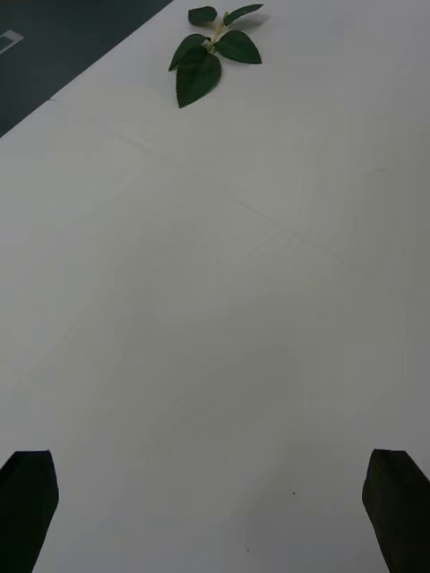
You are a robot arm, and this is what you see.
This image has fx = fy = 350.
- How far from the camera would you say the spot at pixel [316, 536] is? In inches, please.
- 7.2 inches
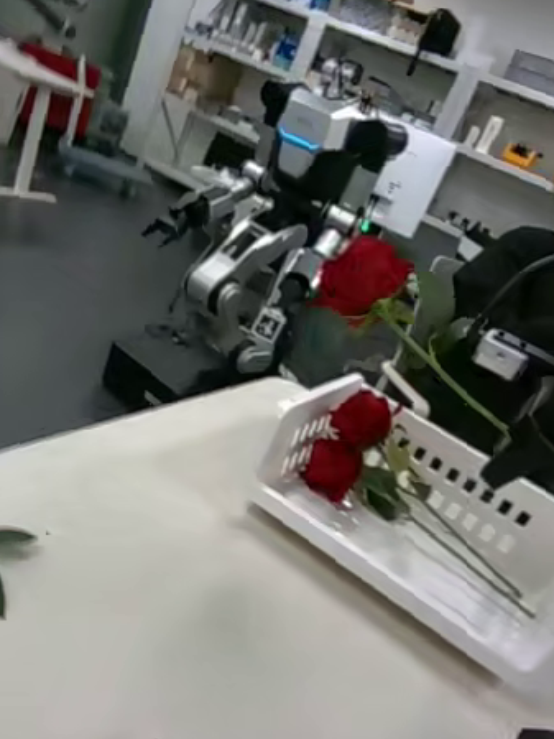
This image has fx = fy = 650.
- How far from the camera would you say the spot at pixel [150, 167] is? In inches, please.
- 223.3 inches
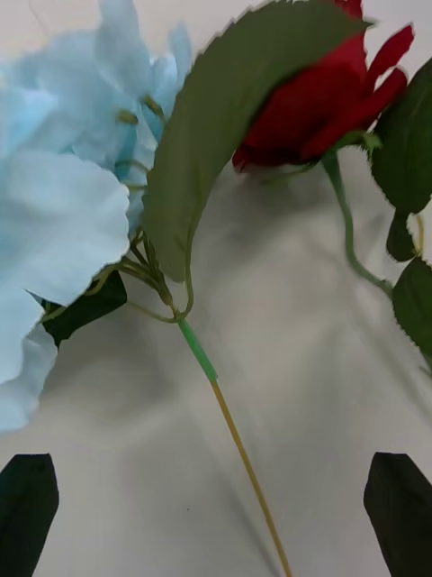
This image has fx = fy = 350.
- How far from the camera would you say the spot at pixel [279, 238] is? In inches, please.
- 7.9 inches
